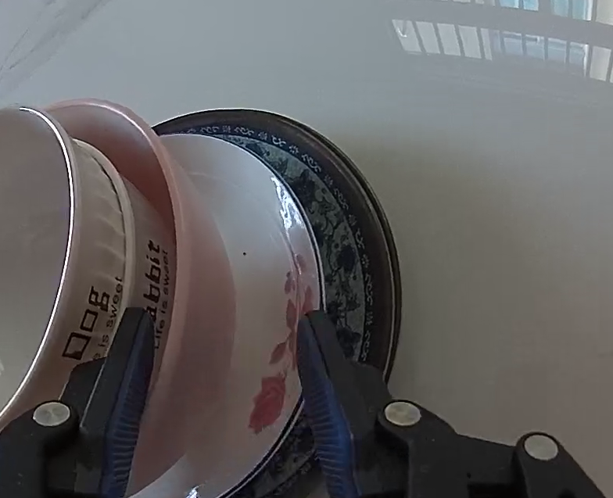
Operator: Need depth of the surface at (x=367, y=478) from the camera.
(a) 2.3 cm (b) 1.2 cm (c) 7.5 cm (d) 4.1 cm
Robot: c
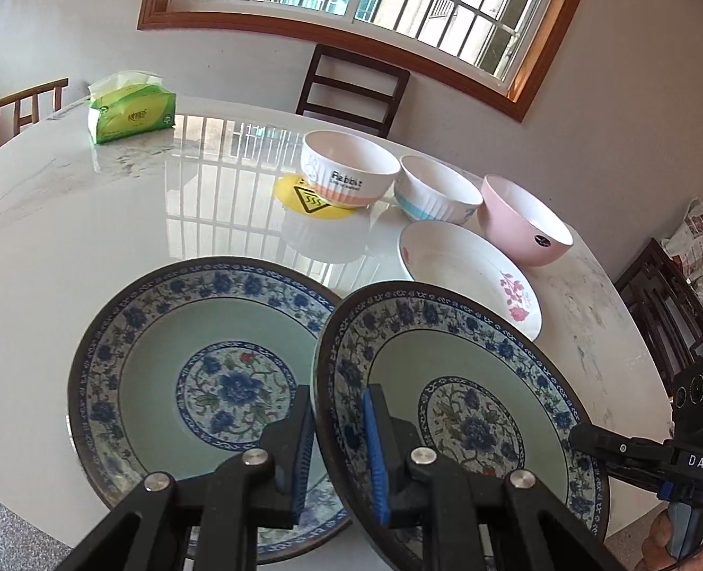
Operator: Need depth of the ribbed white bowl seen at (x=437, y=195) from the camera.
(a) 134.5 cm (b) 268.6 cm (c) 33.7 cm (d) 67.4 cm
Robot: c
